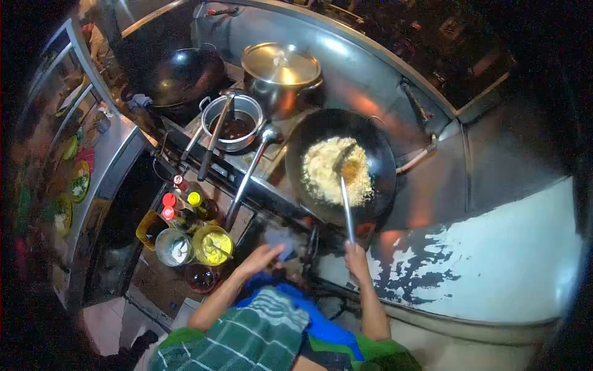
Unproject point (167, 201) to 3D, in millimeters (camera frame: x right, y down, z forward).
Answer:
(-437, 34, 518)

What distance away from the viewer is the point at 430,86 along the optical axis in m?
0.589

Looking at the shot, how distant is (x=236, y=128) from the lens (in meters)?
0.687

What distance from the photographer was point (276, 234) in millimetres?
511

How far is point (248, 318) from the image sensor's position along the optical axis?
0.213m

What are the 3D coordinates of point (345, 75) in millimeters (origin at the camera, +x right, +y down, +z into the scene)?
(204, -514, 712)

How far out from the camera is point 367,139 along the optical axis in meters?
0.791

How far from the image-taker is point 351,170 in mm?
764

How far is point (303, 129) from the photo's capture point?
0.770 m

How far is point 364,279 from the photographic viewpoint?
0.466 metres

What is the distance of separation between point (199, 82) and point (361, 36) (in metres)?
0.767

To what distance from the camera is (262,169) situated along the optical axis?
0.704 meters

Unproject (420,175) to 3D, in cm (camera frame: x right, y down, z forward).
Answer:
(56.1, -7.2, 74.8)

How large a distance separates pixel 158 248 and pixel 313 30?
1.055 m

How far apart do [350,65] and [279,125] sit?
419 millimetres

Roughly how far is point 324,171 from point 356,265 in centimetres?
41.5

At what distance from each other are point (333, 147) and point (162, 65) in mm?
983
